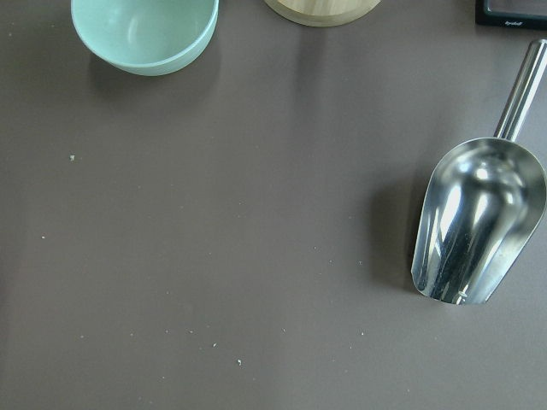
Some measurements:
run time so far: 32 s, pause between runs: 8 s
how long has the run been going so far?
it's been going for 32 s.
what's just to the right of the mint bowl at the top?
a round, light wooden object is to the right of the bowl.
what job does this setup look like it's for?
maybe scooping, hard to tell
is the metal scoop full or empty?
it looks empty
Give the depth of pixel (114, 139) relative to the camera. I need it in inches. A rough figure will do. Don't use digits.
Fifteen inches.
